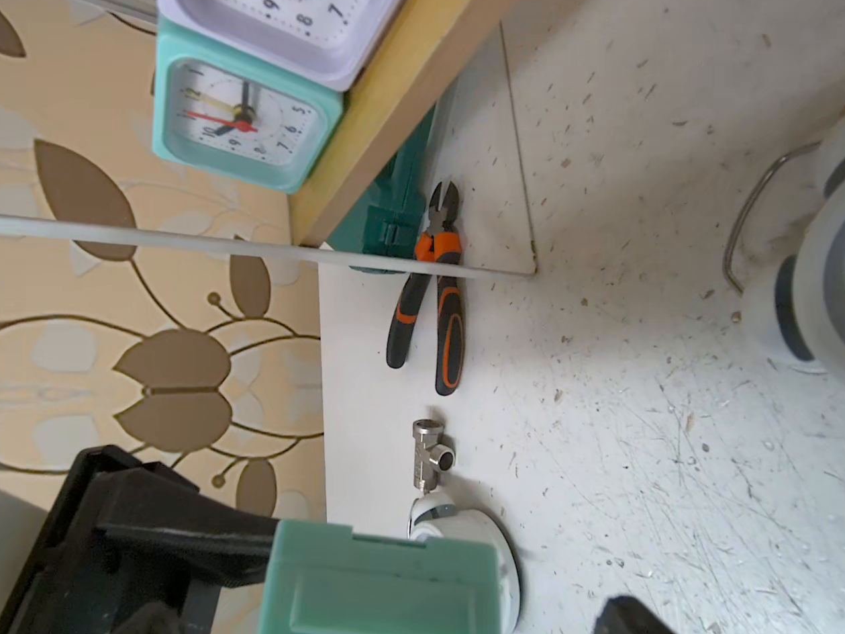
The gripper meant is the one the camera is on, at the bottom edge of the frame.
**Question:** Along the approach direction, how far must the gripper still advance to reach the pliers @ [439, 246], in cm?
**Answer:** 28.9 cm

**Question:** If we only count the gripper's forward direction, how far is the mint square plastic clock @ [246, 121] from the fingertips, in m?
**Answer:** 0.127 m

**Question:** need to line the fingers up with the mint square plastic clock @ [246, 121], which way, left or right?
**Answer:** Left

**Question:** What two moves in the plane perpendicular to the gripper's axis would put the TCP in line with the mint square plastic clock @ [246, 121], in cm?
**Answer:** 5.2 cm to the left / 9.2 cm up

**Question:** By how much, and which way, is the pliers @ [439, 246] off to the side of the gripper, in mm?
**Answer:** 42 mm to the right

